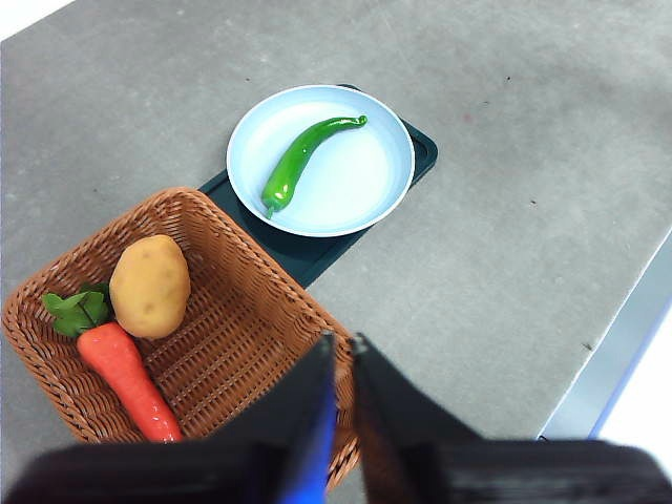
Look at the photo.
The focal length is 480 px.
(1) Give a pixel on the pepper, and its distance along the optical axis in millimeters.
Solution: (299, 160), 511 millimetres
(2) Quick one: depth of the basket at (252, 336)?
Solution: 434 millimetres.
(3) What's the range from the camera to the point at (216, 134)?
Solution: 559 millimetres.
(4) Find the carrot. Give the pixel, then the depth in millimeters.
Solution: (126, 373), 384 millimetres
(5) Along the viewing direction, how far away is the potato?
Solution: 393 millimetres.
